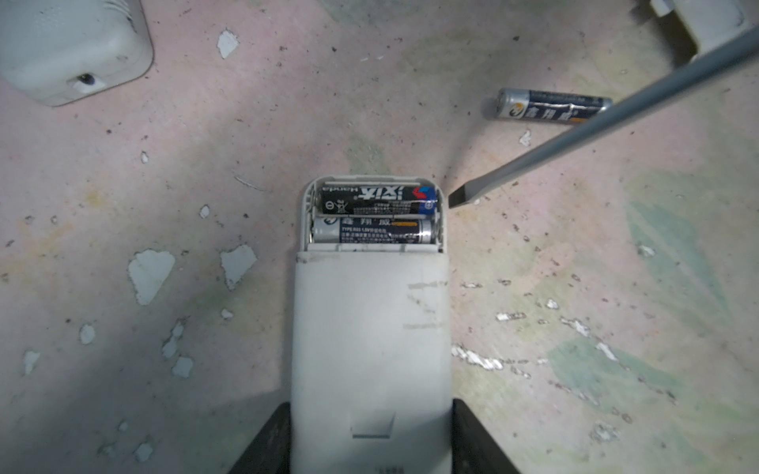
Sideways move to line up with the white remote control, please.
Right: 1 mm
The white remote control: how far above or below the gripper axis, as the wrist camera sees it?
Up: 30 mm
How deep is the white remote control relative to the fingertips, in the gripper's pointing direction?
6 mm
